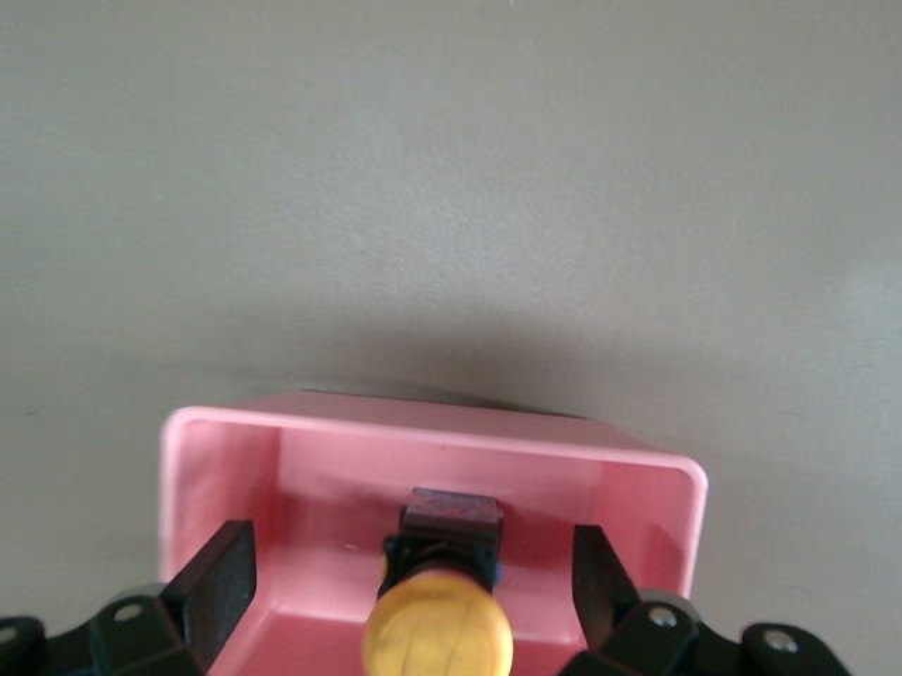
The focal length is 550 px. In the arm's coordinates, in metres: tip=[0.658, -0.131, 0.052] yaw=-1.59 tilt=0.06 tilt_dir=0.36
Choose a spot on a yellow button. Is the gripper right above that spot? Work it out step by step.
Yellow button: at (437, 623)
Spot straight below the gripper: (418, 538)
Error right in the image ≈ 0.007 m
Error up in the image ≈ -0.006 m
Image right, in the arm's axes = (cos(yaw), sin(yaw)) = (cos(-1.59), sin(-1.59)) = (-0.019, -1.000)
Image up, in the arm's axes = (-sin(yaw), cos(yaw)) = (1.000, -0.019)
Move = error right × image right + error up × image up = 0.007 × (-0.019, -1.000) + (-0.006) × (1.000, -0.019) = (-0.006, -0.007) m
New position = tip + move = (0.658, -0.131) + (-0.006, -0.007) = (0.652, -0.138) m
Distance to move = √((-0.006)² + (-0.007)²) = 0.009 m
Lined up (within 0.02 m)? 0.009 < 0.02, so yes
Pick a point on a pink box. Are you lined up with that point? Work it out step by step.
Pink box: at (317, 465)
Spot straight below the gripper: (418, 538)
Error right in the image ≈ -0.044 m
Error up in the image ≈ 0.008 m
Image right, in the arm's axes = (cos(yaw), sin(yaw)) = (cos(-1.59), sin(-1.59)) = (-0.019, -1.000)
Image up, in the arm's axes = (-sin(yaw), cos(yaw)) = (1.000, -0.019)
Move = error right × image right + error up × image up = -0.044 × (-0.019, -1.000) + 0.008 × (1.000, -0.019) = (0.009, 0.044) m
New position = tip + move = (0.658, -0.131) + (0.009, 0.044) = (0.667, -0.087) m
Distance to move = √(0.009² + 0.044²) = 0.045 m
Lined up (within 0.02 m)? 0.045 ≥ 0.02, so no
